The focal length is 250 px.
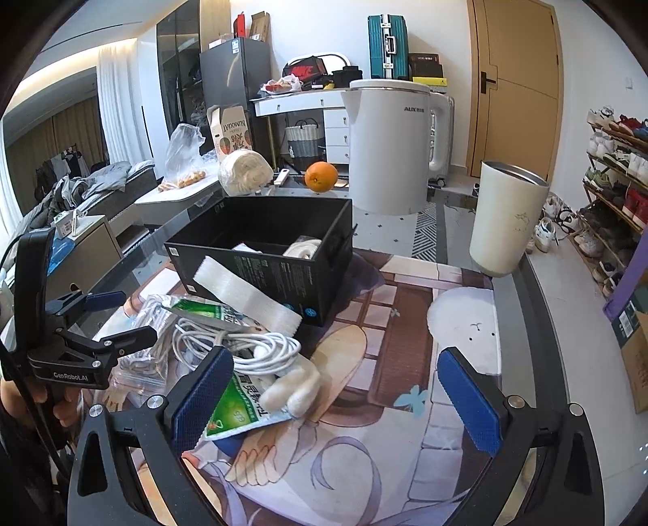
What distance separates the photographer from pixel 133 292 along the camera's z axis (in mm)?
276

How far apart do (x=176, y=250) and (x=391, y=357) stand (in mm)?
229

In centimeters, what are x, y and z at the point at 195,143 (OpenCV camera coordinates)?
(-70.4, -68.3, 95.8)

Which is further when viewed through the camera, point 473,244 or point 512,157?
point 512,157

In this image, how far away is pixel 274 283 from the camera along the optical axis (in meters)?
0.201

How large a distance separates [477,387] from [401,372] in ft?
0.383

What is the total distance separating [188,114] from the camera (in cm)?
194.2

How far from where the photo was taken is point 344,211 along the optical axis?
239mm

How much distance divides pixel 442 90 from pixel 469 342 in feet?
6.343

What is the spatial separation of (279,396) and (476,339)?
0.577ft

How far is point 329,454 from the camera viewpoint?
0.136 meters

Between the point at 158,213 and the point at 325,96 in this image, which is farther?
the point at 325,96

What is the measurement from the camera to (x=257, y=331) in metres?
0.176

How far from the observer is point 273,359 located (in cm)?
15.5

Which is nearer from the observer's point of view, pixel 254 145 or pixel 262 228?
pixel 262 228

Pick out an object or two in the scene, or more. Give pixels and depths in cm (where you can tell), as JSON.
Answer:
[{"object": "wooden door", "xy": [516, 87]}, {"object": "electric kettle", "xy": [391, 147], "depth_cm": 32.8}, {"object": "cartoon picture mat", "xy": [364, 465], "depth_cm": 12.9}]

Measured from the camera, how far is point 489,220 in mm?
233

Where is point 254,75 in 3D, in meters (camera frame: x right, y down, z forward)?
(-0.749, -1.876, 1.594)
